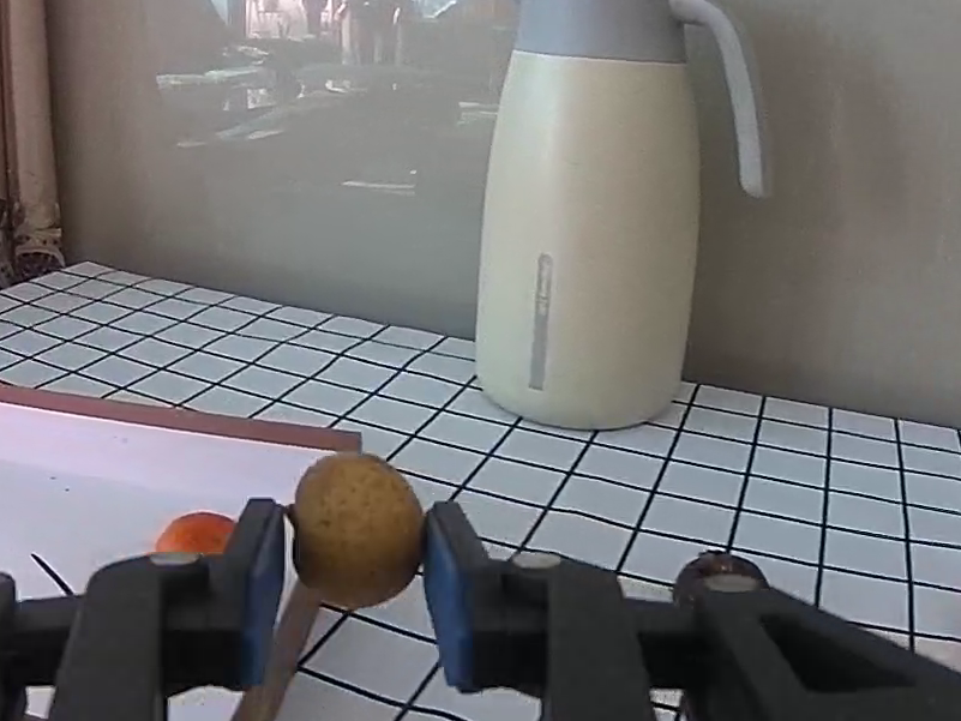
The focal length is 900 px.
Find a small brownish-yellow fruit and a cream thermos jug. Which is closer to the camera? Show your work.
Small brownish-yellow fruit: pixel (360, 516), depth ≈ 12.7 cm
Cream thermos jug: pixel (587, 272), depth ≈ 48.3 cm
Depths: 12.7 < 48.3
Answer: small brownish-yellow fruit
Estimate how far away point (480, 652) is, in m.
0.093
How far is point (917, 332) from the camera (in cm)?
51.5
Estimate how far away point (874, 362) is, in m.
0.535
